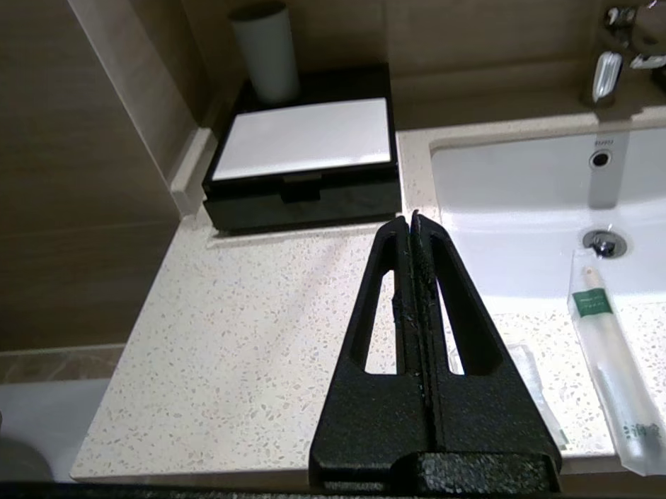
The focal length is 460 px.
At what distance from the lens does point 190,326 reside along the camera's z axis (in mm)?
460

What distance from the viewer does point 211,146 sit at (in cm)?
62.8

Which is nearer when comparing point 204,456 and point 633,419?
point 633,419

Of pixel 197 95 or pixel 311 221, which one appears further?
pixel 197 95

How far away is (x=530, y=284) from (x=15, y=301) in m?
0.759

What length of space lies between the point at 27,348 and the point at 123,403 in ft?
1.801

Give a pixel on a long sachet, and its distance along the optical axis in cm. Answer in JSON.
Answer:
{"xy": [615, 376], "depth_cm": 33.1}

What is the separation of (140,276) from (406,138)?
0.423m

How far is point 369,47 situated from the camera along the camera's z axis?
66.1 cm

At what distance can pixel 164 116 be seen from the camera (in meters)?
0.556

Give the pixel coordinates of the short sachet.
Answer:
(541, 398)

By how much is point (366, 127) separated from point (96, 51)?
10.86 inches

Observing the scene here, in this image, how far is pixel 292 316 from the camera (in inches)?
17.53

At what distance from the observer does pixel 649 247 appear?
0.593 meters

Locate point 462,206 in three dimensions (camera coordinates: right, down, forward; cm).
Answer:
(19.4, -6.5, 67.6)

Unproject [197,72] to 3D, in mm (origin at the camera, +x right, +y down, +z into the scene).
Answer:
(-188, -248, 664)

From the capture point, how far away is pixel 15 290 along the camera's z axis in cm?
72.0

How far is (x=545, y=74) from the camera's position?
2.140 feet

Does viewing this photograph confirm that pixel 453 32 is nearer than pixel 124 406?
No
